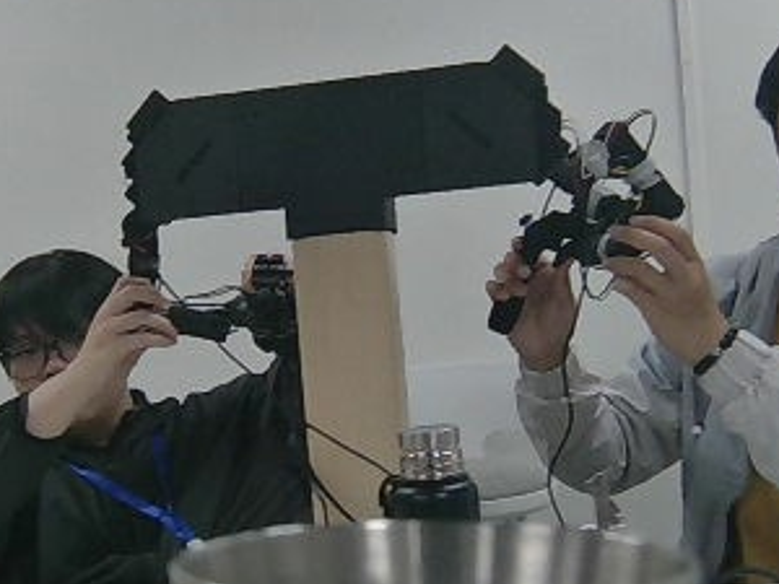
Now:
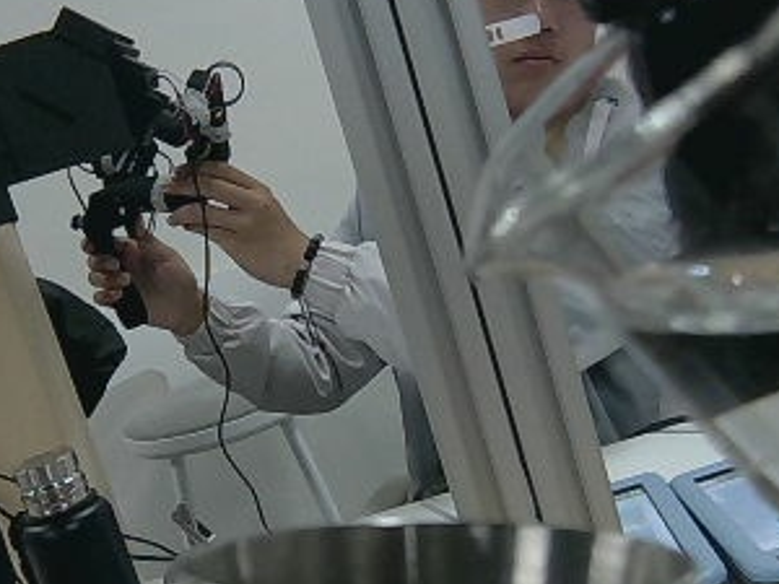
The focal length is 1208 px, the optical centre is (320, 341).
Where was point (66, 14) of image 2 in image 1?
[506, 51]
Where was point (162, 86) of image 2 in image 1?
[564, 133]
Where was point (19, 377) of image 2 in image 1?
[377, 370]
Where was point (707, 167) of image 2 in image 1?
out of view
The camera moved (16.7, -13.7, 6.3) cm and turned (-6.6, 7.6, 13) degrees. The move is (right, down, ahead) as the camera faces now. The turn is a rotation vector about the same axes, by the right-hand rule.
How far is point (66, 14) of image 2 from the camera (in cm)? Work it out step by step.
Same point in image 1: (506, 51)
Lens distortion: small
Without the rotation = (506, 51) rotated by (6.6, -7.6, -13) degrees = (262, -115)
Shift in x = 262 - 66 = 196 px
Pixels from centre = 262 - 320 = -58 px
Depth = (focal length * move right - pixels from centre * move ahead) / shift = (1208 * 16.7 - (-58) * 6.3) / 196 = (20173.6 - (-365.4)) / 196 = 20539 / 196 = 104.8 cm
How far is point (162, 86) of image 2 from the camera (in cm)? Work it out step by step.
Same point in image 1: (564, 133)
Lens distortion: small
Without the rotation = (564, 133) rotated by (6.6, -7.6, -13) degrees = (337, -41)
Shift in x = 337 - 162 = 175 px
Pixels from centre = 337 - 320 = 17 px
Depth = (focal length * move right - pixels from centre * move ahead) / shift = (1208 * 16.7 - 17 * 6.3) / 175 = (20173.6 - 107.1) / 175 = 20066.5 / 175 = 114.7 cm
